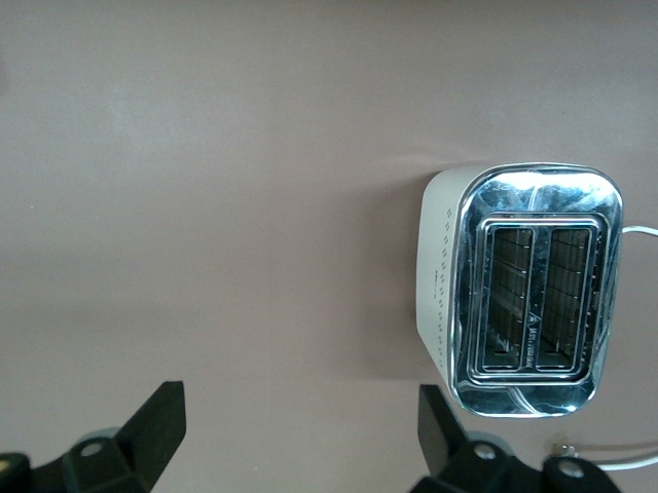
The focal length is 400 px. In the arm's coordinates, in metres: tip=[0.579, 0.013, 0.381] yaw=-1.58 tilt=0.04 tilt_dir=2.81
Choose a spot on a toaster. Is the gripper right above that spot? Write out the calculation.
Toaster: pixel (519, 240)
Where the gripper would land: (324, 248)
Offset right in the image ~ 0.187 m
Offset up in the image ~ 0.033 m
Image right, in the arm's axes = (cos(yaw), sin(yaw)) = (cos(-1.58), sin(-1.58)) = (-0.009, -1.000)
Image up, in the arm's axes = (-sin(yaw), cos(yaw)) = (1.000, -0.009)
Move = offset right * image right + offset up * image up = 0.187 * (-0.009, -1.000) + 0.033 * (1.000, -0.009) = (0.031, -0.187) m
Goal = tip + move = (0.579, 0.013) + (0.031, -0.187) = (0.610, -0.174) m
Length of the move = sqrt(0.031**2 + (-0.187)**2) = 0.190 m
Lined up (within 0.02 m)? 0.190 >= 0.02, so no
